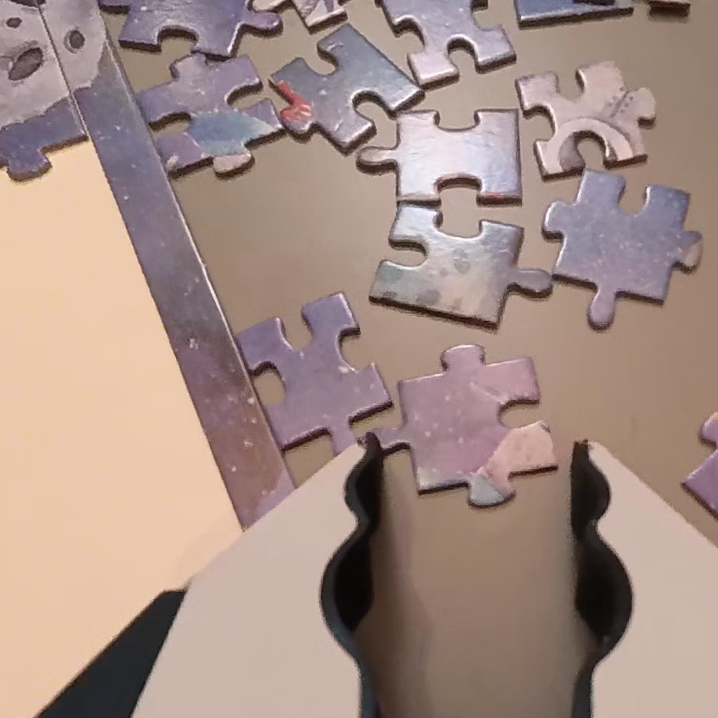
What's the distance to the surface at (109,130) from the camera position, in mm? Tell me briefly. Measured from the camera, the surface at (109,130) is 210 millimeters away.
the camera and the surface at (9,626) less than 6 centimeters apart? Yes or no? no
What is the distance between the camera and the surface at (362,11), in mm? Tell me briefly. The distance between the lens and the surface at (362,11) is 219 millimeters.
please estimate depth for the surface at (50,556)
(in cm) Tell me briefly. From the lens, the surface at (50,556) is about 15.7 centimeters away.
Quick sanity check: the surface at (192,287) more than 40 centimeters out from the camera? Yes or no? no
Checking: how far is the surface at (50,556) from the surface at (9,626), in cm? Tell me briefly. From the surface at (50,556) to the surface at (9,626) it is 1.6 centimeters.
